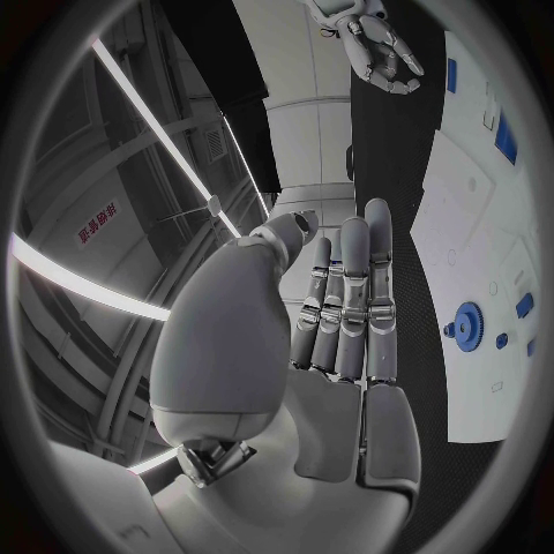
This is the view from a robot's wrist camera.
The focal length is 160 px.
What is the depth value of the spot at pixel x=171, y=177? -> 235.4cm
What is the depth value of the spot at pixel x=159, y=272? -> 206.9cm
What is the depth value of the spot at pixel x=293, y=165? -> 168.4cm
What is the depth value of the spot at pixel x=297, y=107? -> 116.3cm
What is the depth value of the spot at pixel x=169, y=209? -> 245.7cm
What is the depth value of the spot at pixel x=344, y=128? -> 122.6cm
